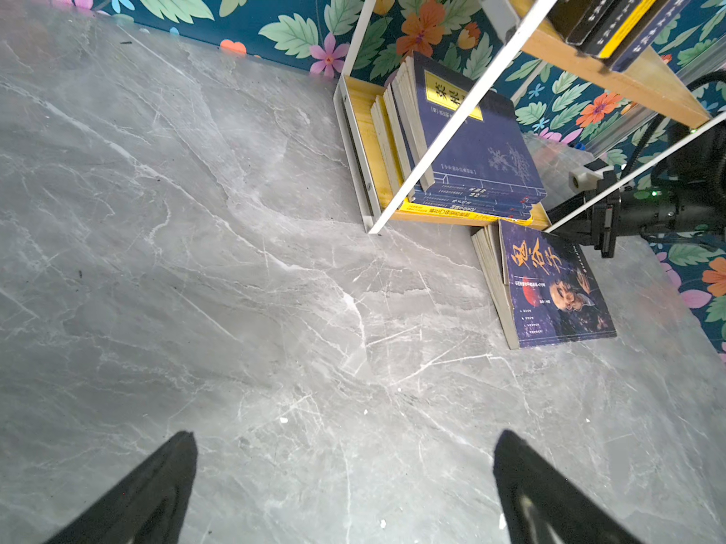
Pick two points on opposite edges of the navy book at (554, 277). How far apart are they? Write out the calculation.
Actual size: about 14.5 cm
Endpoints: (545, 233), (568, 341)
Size in the image = sqrt((568 - 545)^2 + (341 - 233)^2) = 110 px
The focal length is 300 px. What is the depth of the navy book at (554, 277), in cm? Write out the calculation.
Distance from the camera = focal length * actual size / size in the image = 300 * 14.5 / 110 = 39.5 cm
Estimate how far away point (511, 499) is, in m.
0.085
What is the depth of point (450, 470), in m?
0.267
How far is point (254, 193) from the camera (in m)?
0.306
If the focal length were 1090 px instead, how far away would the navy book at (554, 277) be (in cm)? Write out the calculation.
Distance from the camera = focal length * actual size / size in the image = 1090 * 14.5 / 110 = 143.7 cm
